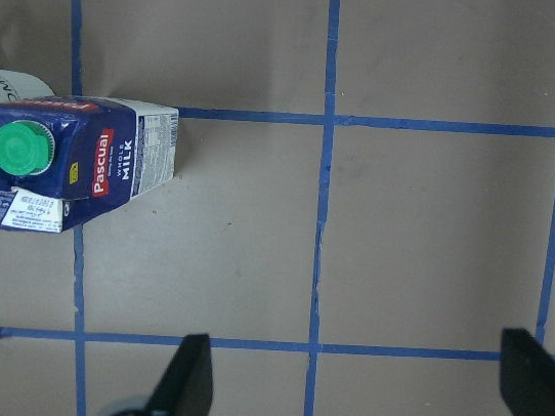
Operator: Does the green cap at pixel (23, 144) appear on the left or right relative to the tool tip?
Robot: Going by the photo, left.
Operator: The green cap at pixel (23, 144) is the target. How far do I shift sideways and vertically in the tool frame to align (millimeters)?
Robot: Shift 180 millimeters left and 59 millimeters up.
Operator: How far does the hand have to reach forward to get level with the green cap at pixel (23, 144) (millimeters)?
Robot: 117 millimeters from the fingertips.
